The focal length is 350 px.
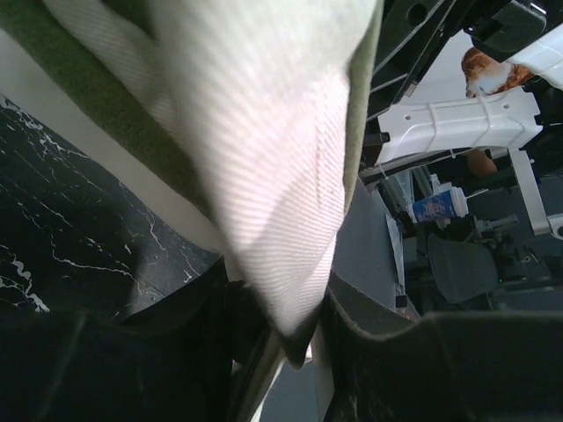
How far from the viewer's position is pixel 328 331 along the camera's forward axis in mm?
91

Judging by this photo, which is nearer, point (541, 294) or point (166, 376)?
point (166, 376)

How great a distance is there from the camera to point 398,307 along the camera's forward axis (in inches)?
31.18

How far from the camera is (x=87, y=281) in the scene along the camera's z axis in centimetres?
24.3

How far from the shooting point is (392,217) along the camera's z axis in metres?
0.949

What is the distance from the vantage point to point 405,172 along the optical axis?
3.663ft

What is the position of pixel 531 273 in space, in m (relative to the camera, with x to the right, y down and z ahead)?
(2.343, 0.545, 3.106)

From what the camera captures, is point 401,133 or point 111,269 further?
point 401,133

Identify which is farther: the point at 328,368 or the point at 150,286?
the point at 150,286

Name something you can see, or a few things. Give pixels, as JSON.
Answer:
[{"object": "fabric", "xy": [274, 159]}]

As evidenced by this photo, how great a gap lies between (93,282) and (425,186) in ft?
4.264

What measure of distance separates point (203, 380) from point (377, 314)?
4.3 centimetres

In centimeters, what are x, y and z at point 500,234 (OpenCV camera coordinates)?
(211.8, 18.9, 320.9)

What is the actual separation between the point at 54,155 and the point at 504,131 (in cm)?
47.4

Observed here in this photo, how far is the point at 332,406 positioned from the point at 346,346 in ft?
0.091

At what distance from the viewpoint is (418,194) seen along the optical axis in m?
1.243

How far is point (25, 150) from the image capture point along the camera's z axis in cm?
23.1

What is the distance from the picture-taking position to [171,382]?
6.0cm
